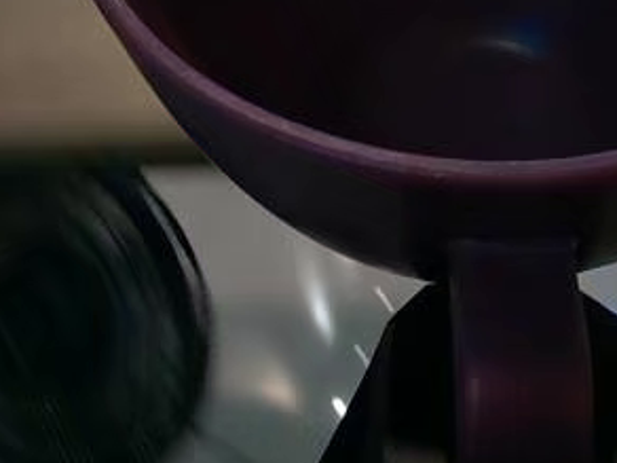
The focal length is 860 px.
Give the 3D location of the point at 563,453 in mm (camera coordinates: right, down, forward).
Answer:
(21, 18, 69)

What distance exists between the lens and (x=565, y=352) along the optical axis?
70 mm

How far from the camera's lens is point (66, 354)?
70.4 cm

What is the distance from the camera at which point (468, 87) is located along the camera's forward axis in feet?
0.520

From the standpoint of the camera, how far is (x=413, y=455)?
7.1 centimetres

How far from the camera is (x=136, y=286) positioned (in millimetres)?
685

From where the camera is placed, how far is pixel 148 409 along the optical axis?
0.698 m

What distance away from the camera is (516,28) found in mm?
160

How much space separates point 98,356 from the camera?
0.700 meters

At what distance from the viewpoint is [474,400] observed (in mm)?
69
